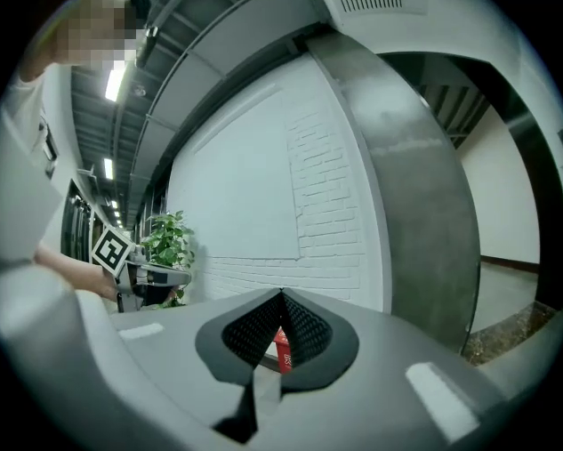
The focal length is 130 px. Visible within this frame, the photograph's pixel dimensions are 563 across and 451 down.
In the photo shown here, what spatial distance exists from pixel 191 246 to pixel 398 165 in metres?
2.140

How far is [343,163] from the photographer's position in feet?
2.329

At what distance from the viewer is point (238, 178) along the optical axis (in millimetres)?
1175

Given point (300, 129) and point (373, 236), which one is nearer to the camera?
point (373, 236)

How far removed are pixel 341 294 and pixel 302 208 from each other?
1.832ft

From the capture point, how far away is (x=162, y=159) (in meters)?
2.712

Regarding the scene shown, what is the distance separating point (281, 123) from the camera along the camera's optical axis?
971mm

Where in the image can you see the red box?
[282,348]

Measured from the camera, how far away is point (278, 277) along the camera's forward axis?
88.7 cm

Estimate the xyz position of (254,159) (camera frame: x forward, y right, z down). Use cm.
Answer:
(108.8, -23.3, -57.4)

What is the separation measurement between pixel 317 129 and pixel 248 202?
0.765m

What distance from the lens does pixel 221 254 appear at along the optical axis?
1.237 m

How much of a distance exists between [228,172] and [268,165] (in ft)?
1.751

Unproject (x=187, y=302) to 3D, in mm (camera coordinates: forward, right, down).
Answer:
(1699, -1481, 1212)

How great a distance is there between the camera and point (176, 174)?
7.661 ft

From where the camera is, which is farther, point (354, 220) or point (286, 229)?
point (286, 229)

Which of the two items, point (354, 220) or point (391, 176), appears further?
point (354, 220)

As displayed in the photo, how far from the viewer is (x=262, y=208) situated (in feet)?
3.265
